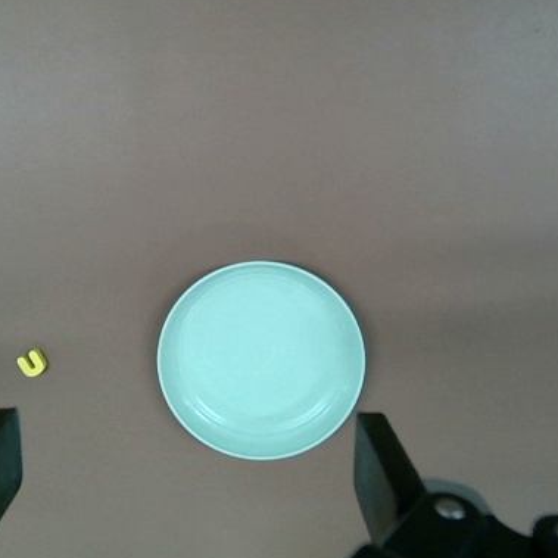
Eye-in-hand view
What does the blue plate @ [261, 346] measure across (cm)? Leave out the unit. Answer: 19.7
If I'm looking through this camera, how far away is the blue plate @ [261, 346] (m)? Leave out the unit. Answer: 0.563
